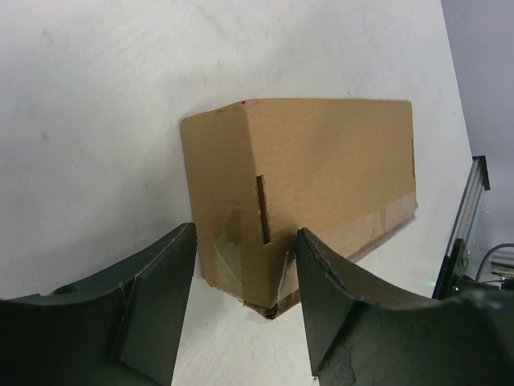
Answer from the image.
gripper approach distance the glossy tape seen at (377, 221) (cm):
4.3
